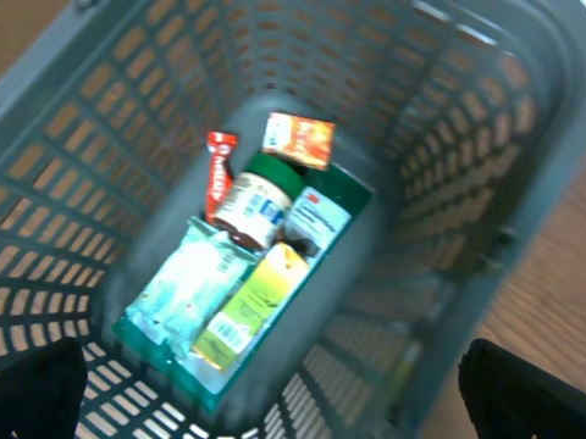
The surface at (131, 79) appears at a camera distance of 29.9 cm.
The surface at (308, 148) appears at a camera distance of 45.7 cm.
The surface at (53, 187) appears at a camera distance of 28.9 cm.
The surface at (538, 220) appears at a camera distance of 18.9 cm.
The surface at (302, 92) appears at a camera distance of 46.6 cm.
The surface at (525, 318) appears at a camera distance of 47.6 cm.
